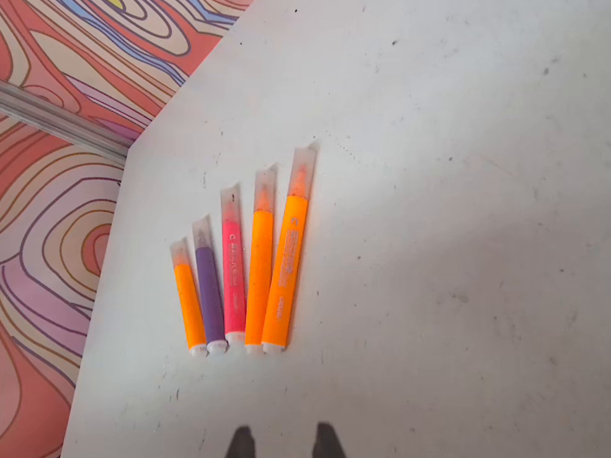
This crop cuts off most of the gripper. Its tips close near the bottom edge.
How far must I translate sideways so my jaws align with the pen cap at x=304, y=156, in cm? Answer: 2.3 right
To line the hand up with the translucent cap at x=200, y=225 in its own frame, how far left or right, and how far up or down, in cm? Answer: 7.1 left, then 10.6 down
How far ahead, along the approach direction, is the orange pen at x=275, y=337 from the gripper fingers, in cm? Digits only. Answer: 13.9
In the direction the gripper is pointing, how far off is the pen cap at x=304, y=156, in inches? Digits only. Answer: 9.0
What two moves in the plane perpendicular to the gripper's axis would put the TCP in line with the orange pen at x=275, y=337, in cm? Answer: 0.1 right, then 9.8 down
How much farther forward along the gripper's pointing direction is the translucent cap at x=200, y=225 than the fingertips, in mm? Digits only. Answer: 293
